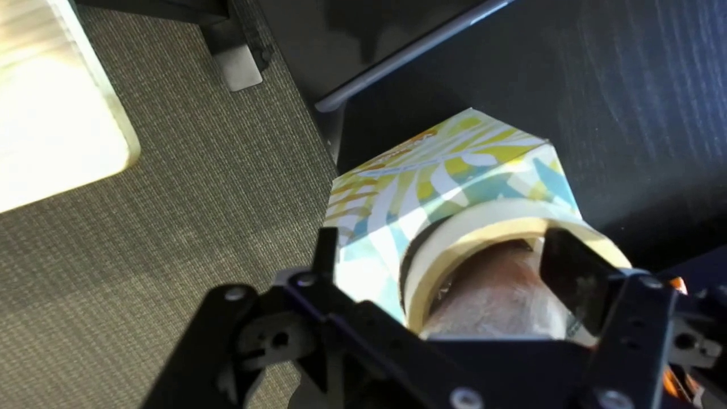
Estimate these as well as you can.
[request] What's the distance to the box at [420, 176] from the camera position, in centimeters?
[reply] 20.7 cm.
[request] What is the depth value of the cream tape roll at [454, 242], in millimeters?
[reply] 161 mm.
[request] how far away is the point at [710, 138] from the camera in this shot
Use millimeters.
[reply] 303 mm.
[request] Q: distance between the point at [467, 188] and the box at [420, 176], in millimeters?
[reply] 36 mm.
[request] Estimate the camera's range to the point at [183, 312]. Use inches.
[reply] 47.0 in.
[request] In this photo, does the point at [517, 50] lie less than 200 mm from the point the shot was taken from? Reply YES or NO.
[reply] NO.
